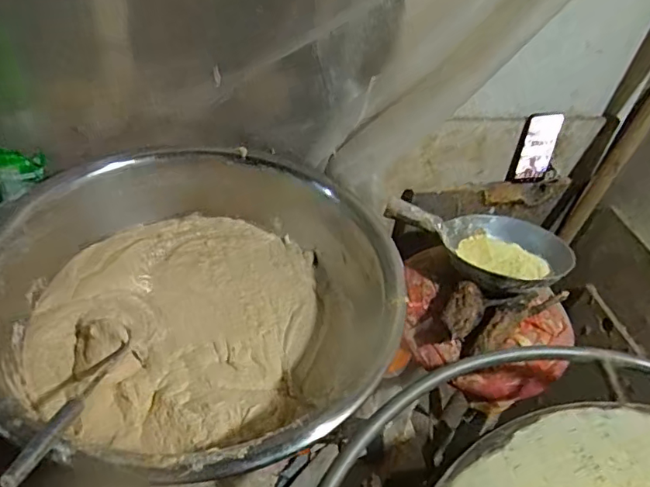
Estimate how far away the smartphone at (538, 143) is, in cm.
110.8
